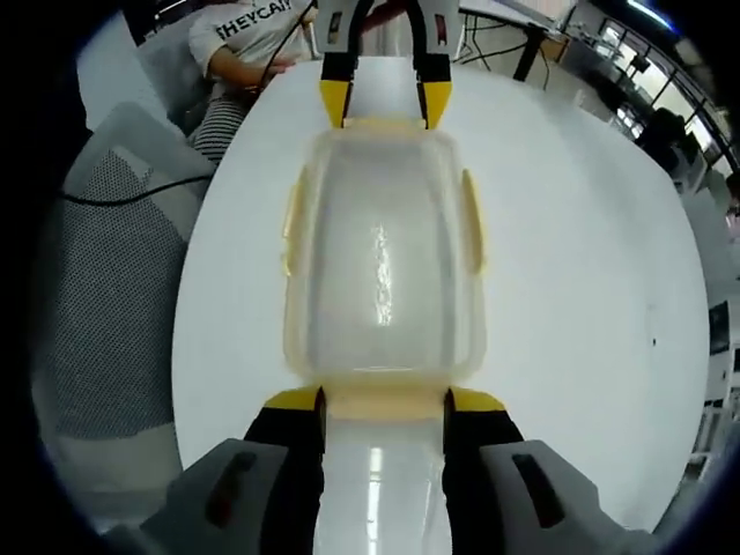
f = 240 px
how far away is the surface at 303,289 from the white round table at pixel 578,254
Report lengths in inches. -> Roughly 10.7 in
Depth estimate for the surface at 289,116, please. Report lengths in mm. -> Roughly 246 mm
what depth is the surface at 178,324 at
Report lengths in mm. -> Roughly 176 mm
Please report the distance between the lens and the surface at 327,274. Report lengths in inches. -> Roughly 7.2 in
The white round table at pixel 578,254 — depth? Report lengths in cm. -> Roughly 19.5 cm
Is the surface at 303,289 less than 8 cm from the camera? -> No
